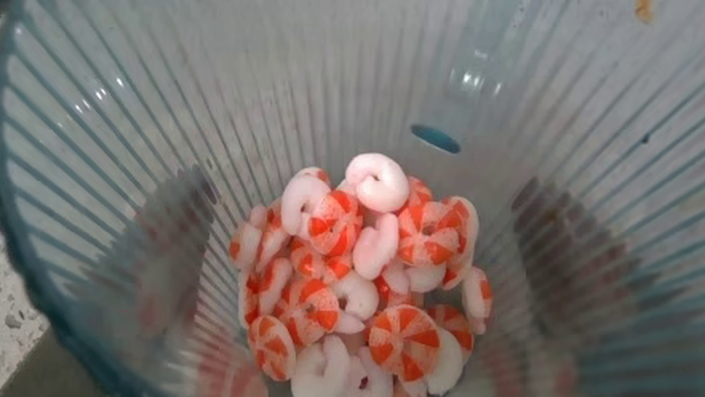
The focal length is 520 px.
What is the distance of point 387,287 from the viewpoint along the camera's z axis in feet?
0.405

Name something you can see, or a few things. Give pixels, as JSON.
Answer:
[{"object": "solid", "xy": [362, 293]}, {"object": "cup", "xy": [114, 133]}]

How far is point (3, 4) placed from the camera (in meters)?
0.192

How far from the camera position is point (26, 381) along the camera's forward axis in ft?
0.218

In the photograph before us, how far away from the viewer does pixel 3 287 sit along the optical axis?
14.6cm
